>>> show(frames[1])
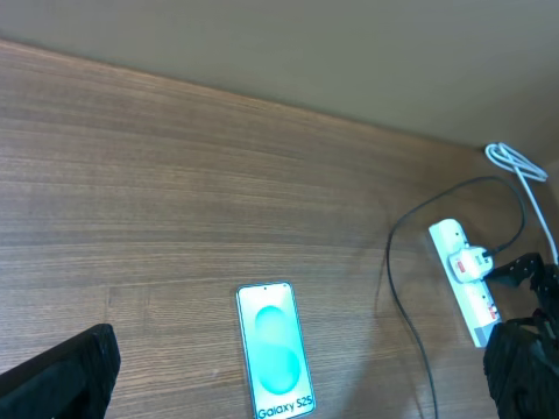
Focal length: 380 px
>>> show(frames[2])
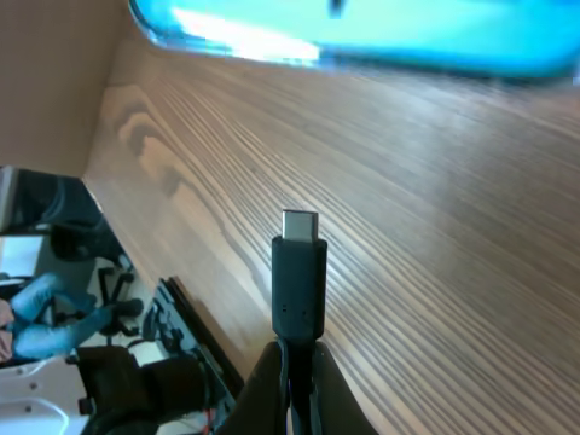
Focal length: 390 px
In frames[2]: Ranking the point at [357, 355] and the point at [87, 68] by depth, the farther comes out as the point at [87, 68].
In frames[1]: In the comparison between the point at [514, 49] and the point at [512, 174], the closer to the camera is the point at [514, 49].
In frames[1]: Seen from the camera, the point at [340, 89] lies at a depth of 58 centimetres.
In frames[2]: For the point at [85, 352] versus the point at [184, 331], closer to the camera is the point at [85, 352].
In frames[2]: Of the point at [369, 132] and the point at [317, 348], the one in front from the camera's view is the point at [317, 348].
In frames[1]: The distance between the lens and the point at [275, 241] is 49 centimetres.
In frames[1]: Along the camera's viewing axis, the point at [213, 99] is 54 centimetres out.
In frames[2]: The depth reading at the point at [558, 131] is 23 centimetres.
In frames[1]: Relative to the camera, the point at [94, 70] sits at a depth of 48 centimetres.
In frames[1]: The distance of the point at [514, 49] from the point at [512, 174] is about 38 centimetres.
